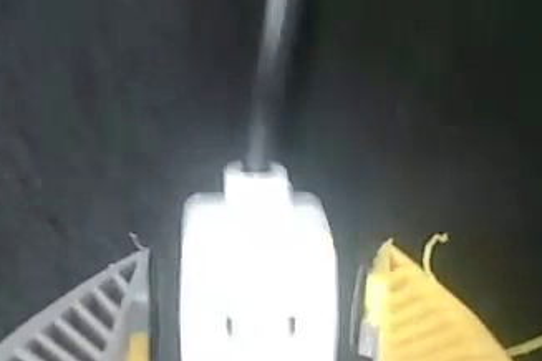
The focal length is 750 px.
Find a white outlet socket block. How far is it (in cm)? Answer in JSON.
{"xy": [259, 265], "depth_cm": 13.0}
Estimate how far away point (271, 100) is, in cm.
14.6
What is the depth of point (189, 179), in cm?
15.3
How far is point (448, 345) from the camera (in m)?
0.103
